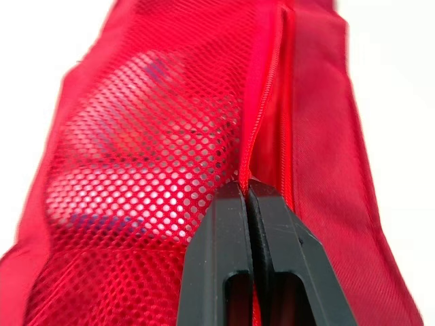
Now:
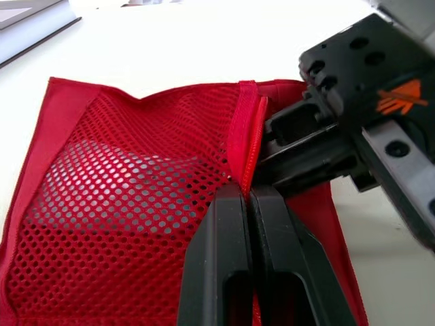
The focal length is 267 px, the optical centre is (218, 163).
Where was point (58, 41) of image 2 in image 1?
out of view
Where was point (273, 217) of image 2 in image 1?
on the gripper
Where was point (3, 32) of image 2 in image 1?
out of view
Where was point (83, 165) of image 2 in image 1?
out of view
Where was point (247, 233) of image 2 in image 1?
on the gripper
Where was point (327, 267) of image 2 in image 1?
on the gripper
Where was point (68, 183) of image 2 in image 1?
out of view
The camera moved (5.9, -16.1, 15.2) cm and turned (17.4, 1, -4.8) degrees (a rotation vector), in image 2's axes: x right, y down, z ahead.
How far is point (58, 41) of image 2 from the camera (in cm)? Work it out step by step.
Same point in image 1: out of view, so can't triangulate
Depth ~ 43.4 cm
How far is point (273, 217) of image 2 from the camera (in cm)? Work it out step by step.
Same point in image 1: it moves with the camera, so can't triangulate
Depth ~ 6.8 cm
